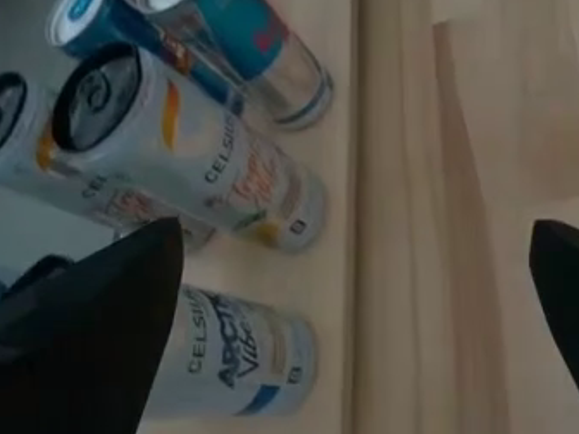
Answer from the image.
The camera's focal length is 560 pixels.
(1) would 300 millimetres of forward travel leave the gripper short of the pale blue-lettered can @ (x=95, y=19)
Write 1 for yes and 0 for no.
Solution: 0
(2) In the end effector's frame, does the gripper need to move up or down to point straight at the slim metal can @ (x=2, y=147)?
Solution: down
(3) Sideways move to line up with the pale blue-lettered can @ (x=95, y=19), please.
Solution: 138 millimetres left
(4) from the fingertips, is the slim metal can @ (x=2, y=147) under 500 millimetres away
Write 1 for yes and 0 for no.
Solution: 1
